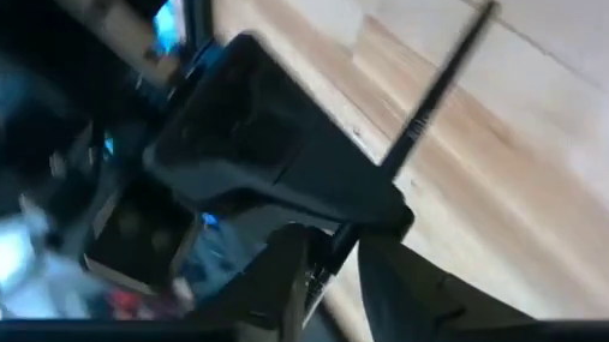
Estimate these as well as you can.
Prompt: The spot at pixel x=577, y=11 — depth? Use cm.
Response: Its depth is about 17.7 cm.

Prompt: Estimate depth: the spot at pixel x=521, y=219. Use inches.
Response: 9.4 in from the camera.

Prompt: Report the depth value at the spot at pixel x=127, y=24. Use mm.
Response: Its depth is about 122 mm.

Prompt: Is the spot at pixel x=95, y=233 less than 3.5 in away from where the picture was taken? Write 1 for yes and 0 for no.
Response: 0

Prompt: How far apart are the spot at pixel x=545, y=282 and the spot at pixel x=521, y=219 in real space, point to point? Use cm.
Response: I'd say 4.2 cm.

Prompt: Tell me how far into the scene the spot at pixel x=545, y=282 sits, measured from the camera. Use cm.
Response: About 23.8 cm from the camera.

